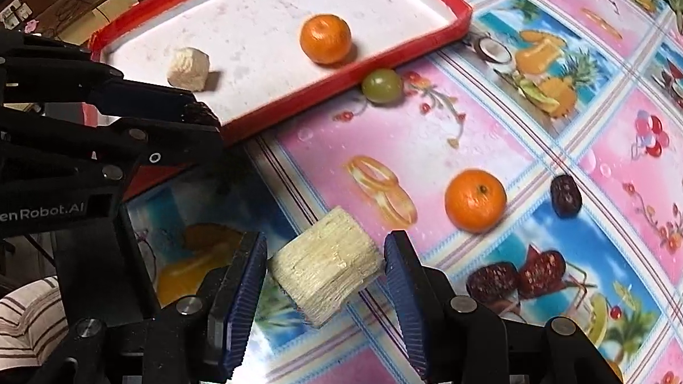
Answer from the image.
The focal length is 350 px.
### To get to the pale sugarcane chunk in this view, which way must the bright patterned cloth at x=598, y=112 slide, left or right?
left

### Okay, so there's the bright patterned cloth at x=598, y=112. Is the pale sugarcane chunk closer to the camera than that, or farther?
closer

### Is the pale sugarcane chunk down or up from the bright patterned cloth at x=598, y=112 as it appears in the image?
down

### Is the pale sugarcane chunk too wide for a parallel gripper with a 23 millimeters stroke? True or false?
true

